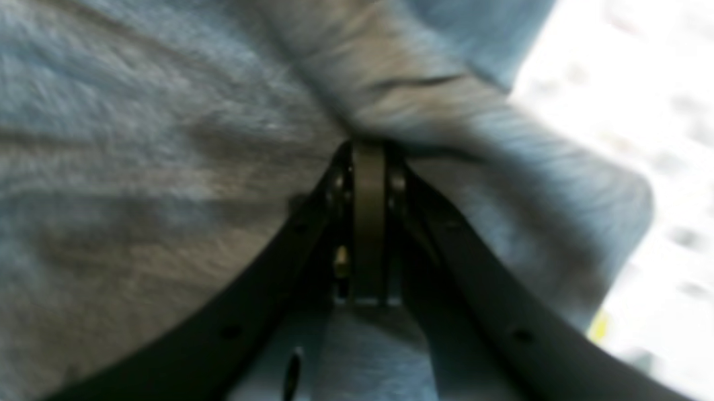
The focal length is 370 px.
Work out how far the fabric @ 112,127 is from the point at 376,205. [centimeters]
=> Around 8.2 centimeters, point to point.
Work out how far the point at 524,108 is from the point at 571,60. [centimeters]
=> Around 2.1 centimeters, point to point.
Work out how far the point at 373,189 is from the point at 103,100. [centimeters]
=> Around 8.3 centimeters, point to point.
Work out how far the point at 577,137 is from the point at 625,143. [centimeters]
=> Around 1.6 centimeters, point to point.
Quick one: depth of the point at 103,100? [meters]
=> The depth is 0.109 meters.
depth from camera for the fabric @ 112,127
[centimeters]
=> 11.2 centimeters.
